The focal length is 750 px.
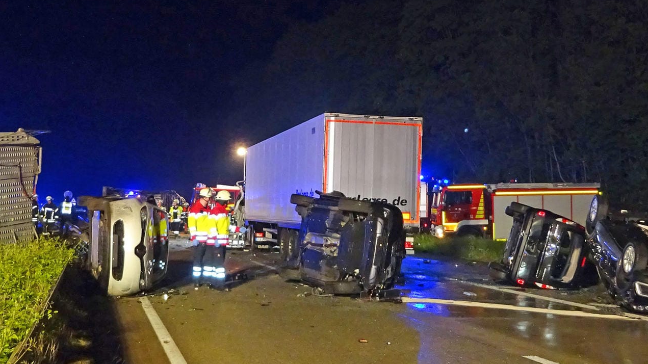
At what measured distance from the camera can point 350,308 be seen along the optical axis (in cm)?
1148

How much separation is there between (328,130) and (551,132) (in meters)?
19.6

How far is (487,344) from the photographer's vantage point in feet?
29.9

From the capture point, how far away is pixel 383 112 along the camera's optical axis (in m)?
41.6

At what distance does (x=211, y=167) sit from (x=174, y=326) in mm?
68182

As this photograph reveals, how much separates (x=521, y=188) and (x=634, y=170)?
681cm

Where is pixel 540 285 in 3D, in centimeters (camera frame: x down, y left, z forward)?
(193, -403, 1436)

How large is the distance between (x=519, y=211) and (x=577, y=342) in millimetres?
5045

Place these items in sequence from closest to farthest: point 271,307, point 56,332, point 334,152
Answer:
1. point 56,332
2. point 271,307
3. point 334,152

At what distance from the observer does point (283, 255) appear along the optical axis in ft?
65.4

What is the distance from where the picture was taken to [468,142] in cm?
3917

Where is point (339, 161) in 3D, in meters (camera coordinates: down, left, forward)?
(-0.45, -0.34, 16.43)

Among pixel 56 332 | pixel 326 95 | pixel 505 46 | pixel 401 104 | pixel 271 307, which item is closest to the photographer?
pixel 56 332

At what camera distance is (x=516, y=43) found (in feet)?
110

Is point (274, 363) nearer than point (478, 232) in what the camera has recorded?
Yes

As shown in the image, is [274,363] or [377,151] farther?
[377,151]

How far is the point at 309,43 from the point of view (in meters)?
51.6

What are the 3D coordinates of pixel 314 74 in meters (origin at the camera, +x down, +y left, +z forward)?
(-7.25, 0.63, 50.13)

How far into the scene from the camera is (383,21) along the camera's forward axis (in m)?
46.0

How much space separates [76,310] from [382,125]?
351 inches

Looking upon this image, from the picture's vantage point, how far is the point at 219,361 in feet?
25.5

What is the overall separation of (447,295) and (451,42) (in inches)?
1017
